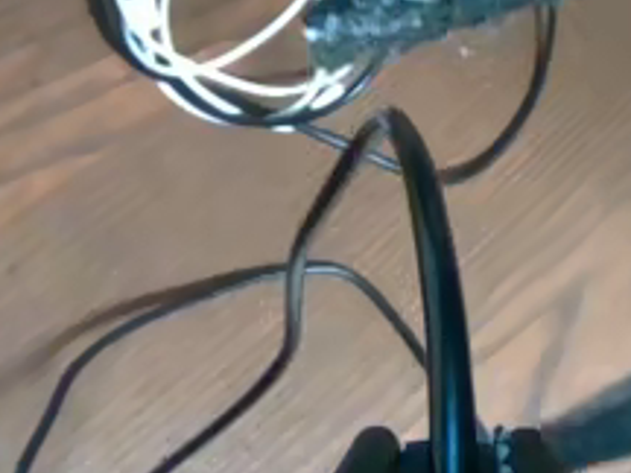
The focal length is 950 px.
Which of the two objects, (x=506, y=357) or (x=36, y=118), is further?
(x=506, y=357)

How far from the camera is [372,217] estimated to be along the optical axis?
0.425 metres

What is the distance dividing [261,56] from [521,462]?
14.19 inches

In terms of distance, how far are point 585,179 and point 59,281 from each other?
249mm

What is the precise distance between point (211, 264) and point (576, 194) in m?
0.184

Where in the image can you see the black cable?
(433, 240)

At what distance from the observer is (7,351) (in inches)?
14.56

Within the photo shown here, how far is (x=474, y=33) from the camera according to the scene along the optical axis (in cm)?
46.5

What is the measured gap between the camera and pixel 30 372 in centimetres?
37.1

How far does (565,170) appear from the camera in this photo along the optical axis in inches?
18.17

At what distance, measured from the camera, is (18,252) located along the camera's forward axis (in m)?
0.379

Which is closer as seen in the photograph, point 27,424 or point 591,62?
point 27,424

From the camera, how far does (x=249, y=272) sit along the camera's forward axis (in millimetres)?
403

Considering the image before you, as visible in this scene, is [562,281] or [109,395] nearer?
[109,395]

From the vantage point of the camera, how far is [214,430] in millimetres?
385

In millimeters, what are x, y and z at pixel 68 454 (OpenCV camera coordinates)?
(-87, 78, 368)

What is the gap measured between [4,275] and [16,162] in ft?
0.147

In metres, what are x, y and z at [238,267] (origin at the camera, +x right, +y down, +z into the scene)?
(-0.030, 0.012, 0.402)
